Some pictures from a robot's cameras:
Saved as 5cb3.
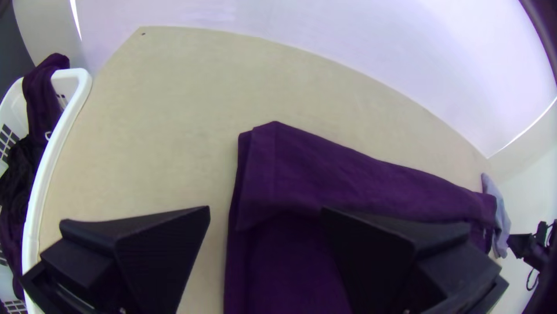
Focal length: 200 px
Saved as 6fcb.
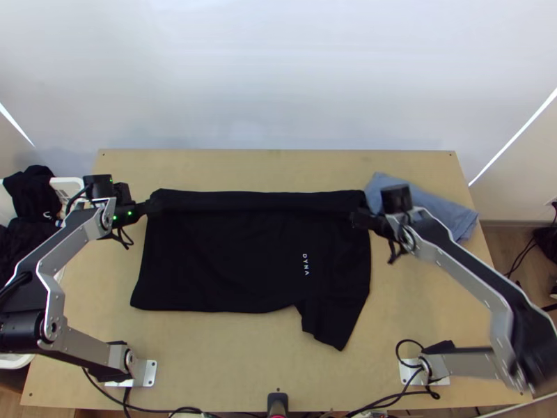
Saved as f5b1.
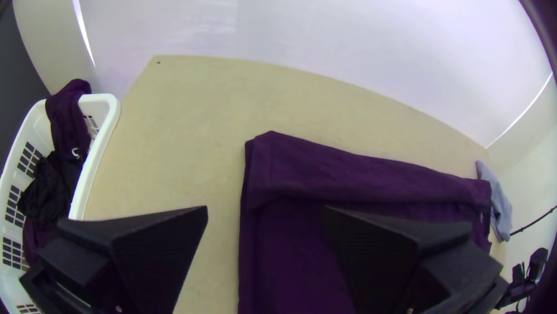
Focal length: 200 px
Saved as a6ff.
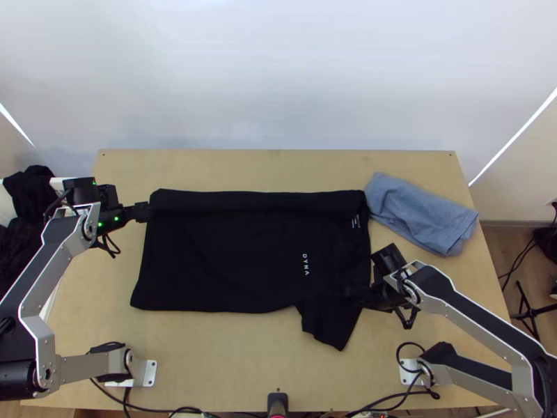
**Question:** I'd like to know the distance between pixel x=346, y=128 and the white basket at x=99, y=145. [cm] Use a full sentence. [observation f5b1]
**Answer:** The vector from pixel x=346, y=128 to the white basket at x=99, y=145 has a length of 38.3 centimetres.

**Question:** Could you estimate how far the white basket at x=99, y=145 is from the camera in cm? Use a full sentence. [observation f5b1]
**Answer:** The camera is separated from the white basket at x=99, y=145 by 21.4 centimetres.

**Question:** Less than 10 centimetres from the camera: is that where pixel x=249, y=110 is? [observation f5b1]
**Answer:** nope

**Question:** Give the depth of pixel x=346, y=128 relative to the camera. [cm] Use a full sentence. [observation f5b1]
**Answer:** Seen from the camera, pixel x=346, y=128 lies at a depth of 30.4 centimetres.

